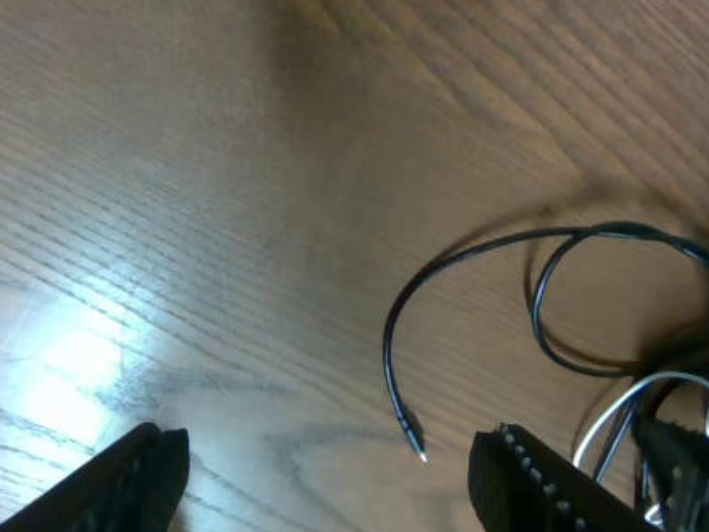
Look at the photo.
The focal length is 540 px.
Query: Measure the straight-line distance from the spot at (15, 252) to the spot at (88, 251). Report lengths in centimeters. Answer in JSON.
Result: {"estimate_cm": 3.4}
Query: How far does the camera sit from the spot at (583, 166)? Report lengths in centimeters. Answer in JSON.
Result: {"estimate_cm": 31.7}
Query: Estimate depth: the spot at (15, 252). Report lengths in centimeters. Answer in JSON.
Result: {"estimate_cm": 25.5}
